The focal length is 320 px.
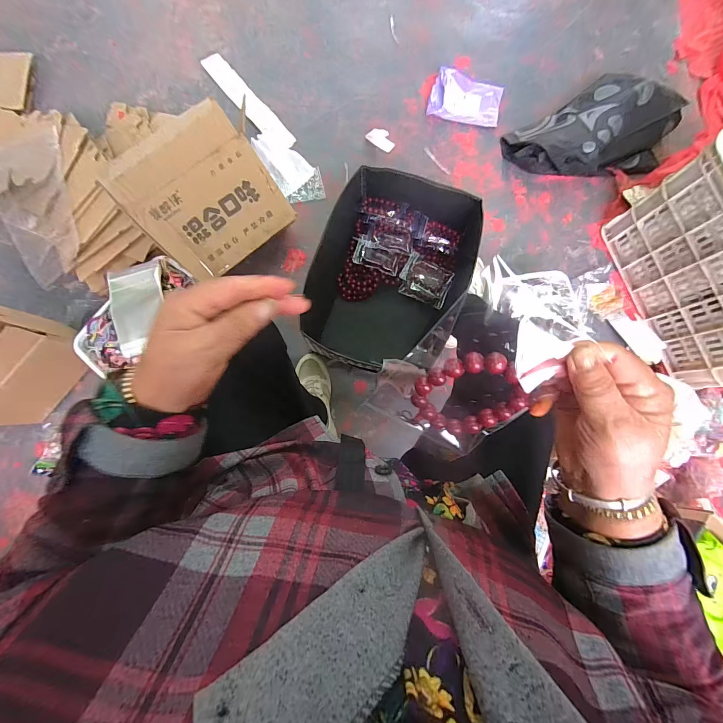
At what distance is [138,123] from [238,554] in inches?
42.85

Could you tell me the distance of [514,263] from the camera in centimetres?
88.9

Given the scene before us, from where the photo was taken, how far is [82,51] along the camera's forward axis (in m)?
0.945

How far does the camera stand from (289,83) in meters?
0.948

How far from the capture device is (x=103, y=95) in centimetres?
90.3

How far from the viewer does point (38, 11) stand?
0.972 metres

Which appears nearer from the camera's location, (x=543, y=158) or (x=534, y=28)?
(x=543, y=158)

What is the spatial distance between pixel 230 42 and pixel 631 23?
4.162 feet

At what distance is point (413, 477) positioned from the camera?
386 mm

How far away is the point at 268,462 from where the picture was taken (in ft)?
1.204

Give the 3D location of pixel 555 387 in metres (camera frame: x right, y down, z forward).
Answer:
(0.149, 0.020, 0.245)

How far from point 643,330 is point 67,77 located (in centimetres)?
174.9

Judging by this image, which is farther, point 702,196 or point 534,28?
point 534,28

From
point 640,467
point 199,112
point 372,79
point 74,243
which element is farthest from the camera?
point 372,79

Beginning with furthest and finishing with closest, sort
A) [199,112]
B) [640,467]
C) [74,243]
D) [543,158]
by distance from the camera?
[543,158]
[74,243]
[199,112]
[640,467]

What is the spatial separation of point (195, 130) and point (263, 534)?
746mm

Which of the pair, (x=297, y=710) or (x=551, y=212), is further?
(x=551, y=212)

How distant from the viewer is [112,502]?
8.93 inches

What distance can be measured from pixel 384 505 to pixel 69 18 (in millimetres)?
1627

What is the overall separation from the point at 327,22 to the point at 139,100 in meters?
0.629

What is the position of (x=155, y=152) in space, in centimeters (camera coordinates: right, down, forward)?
(-39.0, -39.5, 60.5)

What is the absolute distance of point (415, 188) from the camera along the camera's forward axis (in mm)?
765

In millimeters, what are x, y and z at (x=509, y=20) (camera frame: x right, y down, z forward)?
(473, -1091, 1025)
